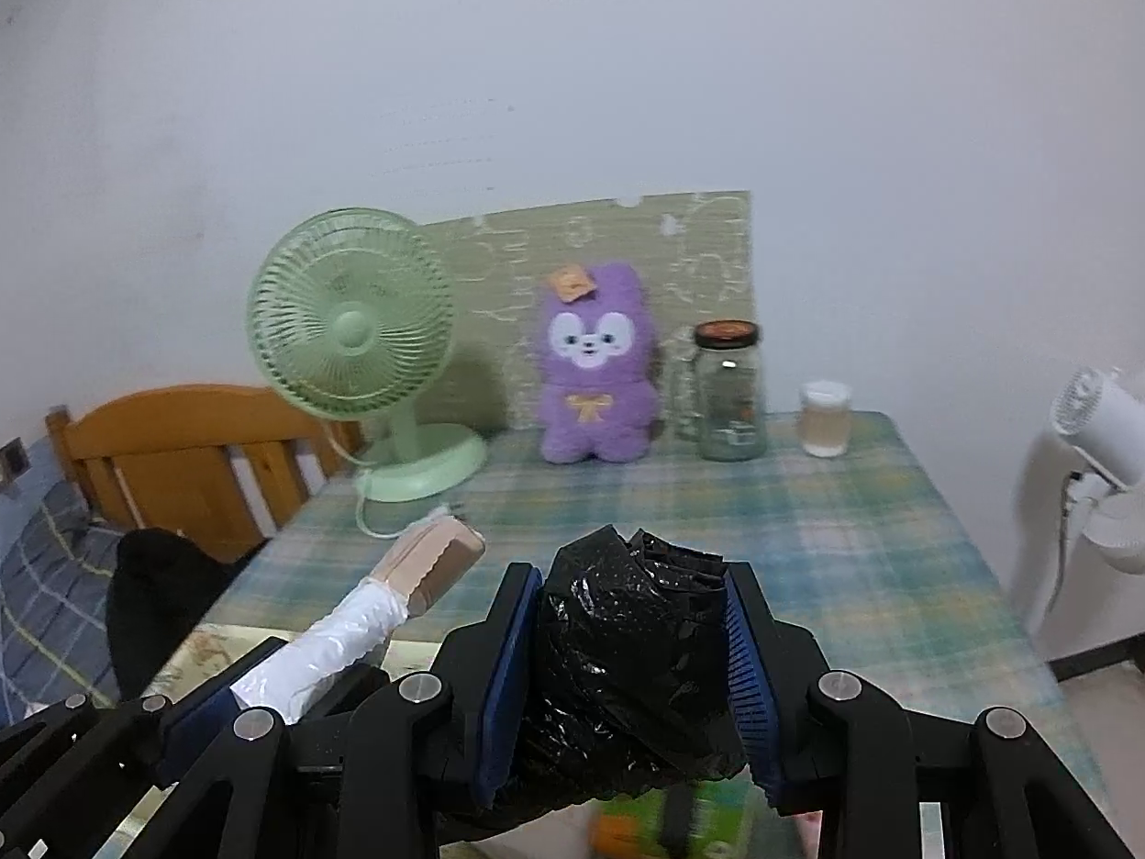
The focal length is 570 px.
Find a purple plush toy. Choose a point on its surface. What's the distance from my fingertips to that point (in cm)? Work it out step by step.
Where the fingertips would meet: pixel (632, 592), depth ≈ 12.9 cm
Purple plush toy: pixel (596, 380), depth ≈ 60.0 cm
Ahead = object depth - fingertip depth = 60.0 - 12.9 = 47.1 cm
Right of the fingertips ≈ -3.4 cm
Down from the fingertips ≈ -9.6 cm
Straight-line distance = √(ahead² + right² + down²) = √(47.1² + (-3.4)² + (-9.6)²) = 48.2 cm
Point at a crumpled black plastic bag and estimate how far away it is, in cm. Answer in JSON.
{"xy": [624, 669], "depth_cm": 9.2}
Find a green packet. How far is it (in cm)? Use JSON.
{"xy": [697, 825], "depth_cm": 22.6}
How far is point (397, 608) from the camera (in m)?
0.137
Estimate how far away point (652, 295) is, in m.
0.658
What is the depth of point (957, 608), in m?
0.360
